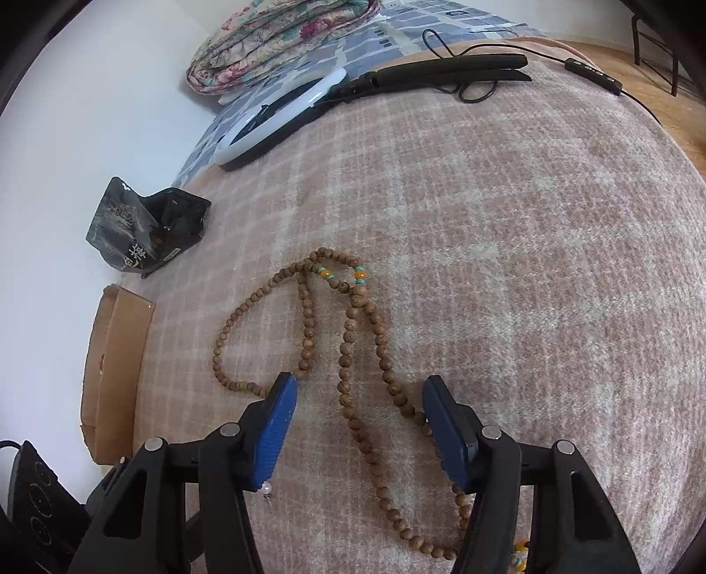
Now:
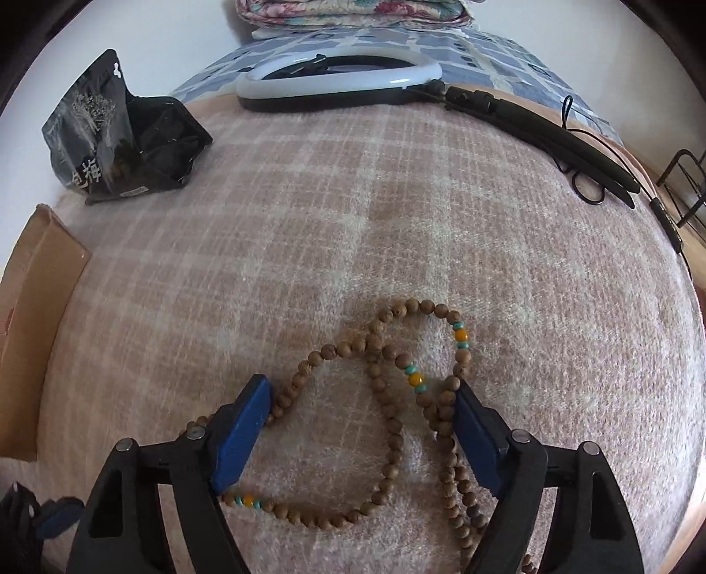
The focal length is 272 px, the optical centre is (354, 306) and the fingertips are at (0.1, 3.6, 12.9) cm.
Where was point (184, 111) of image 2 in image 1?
[182, 192]
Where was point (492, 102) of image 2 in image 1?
[372, 77]
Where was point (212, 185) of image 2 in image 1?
[215, 229]
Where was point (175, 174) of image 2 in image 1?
[193, 232]
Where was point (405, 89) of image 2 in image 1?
[313, 106]
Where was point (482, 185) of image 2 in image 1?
[365, 144]
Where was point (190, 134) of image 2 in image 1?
[194, 204]
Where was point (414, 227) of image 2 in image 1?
[317, 196]
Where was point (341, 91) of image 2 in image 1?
[274, 131]
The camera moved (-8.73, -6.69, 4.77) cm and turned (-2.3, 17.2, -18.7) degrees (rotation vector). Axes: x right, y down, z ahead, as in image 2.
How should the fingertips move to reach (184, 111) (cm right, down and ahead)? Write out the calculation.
Same point in image 1: (182, 192)
Lens distortion: too large to triangulate
Estimated depth ≈ 14.6 cm
Right of the camera ≈ -14.0 cm
Down from the camera ≈ -16.1 cm
From the fingertips = (right, down, depth) − fingertips = (-14.0, -16.1, 14.6) − (0.1, 3.6, 12.9) = (-14.1, -19.7, 1.7) cm
If I closed now, would that point be between the fingertips? no
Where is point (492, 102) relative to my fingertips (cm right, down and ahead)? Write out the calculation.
Same point in image 1: (372, 77)
Lens distortion: too large to triangulate
Estimated depth ≈ 16.8 cm
Right of the camera ≈ 12.3 cm
Down from the camera ≈ -18.3 cm
From the fingertips = (right, down, depth) − fingertips = (12.3, -18.3, 16.8) − (0.1, 3.6, 12.9) = (12.2, -21.9, 3.9) cm
If I closed now, would that point be between the fingertips? no
